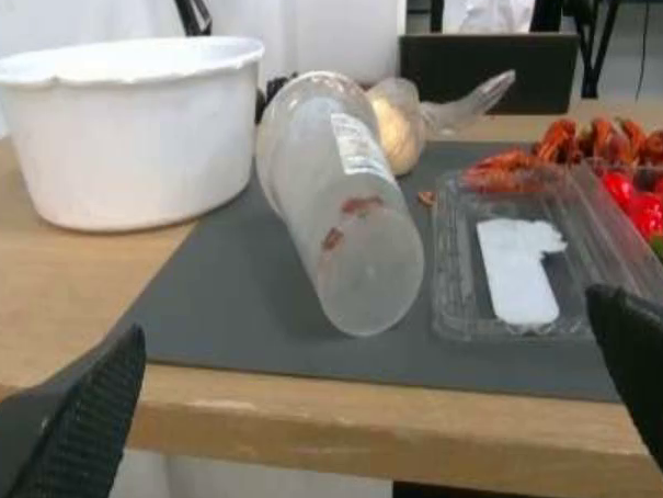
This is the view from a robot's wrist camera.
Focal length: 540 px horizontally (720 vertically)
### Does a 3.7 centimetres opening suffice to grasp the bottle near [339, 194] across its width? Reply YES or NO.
NO

